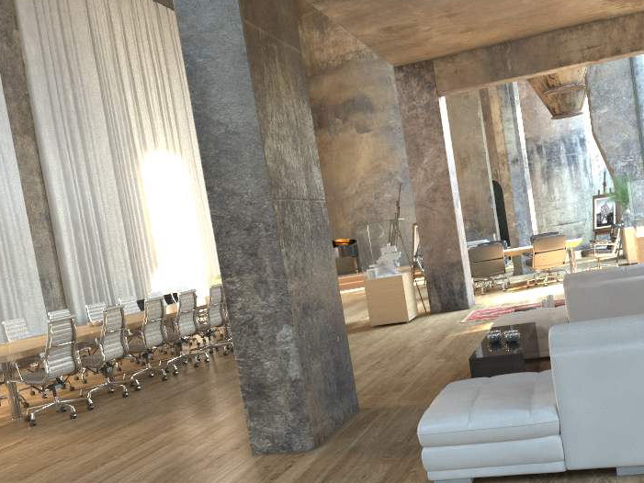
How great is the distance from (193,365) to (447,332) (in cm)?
352

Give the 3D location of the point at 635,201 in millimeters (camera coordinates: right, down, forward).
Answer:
(21315, -2698, 54883)

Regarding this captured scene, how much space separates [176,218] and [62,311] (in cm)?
1066

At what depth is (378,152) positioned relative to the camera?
2658 centimetres

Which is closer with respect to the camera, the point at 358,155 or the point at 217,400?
the point at 217,400

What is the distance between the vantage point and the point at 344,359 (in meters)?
6.05

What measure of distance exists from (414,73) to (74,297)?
28.7ft

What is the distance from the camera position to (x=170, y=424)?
6840 millimetres

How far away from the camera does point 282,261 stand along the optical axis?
5.15 m

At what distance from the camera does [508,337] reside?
19.3 ft

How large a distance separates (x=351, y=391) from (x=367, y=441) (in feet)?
3.14

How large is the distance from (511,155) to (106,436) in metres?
13.4

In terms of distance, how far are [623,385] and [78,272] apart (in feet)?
49.4

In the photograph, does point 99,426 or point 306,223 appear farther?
point 99,426

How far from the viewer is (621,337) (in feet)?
12.3

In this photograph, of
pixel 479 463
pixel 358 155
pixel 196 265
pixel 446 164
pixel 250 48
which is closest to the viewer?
pixel 479 463

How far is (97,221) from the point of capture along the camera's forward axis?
18.3 metres

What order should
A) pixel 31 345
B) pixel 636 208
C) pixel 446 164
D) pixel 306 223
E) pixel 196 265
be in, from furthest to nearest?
pixel 636 208 > pixel 196 265 > pixel 446 164 > pixel 31 345 > pixel 306 223

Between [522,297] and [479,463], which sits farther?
[522,297]

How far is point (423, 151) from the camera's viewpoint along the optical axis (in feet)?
41.3

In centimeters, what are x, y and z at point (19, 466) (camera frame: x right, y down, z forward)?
(-232, 173, 611)

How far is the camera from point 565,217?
24.8 meters

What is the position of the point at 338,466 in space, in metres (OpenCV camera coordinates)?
(0.10, 1.32, 4.63)
